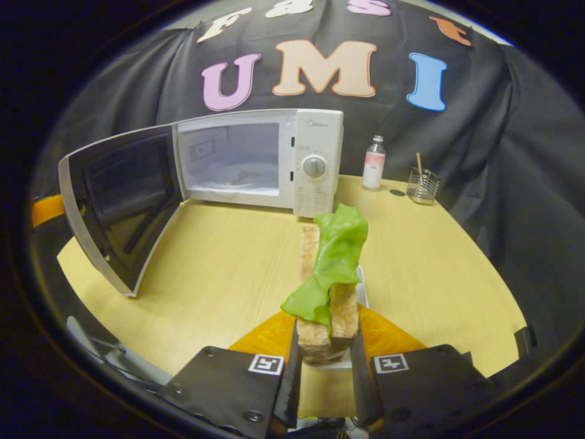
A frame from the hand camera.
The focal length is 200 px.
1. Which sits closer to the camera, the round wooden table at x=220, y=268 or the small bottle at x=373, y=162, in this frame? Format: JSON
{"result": "round wooden table"}
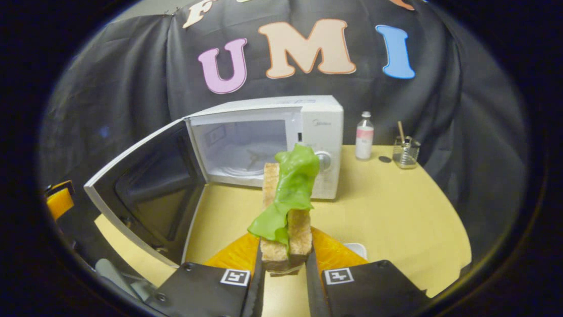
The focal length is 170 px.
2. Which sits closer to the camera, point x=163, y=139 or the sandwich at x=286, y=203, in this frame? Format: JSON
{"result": "sandwich at x=286, y=203"}
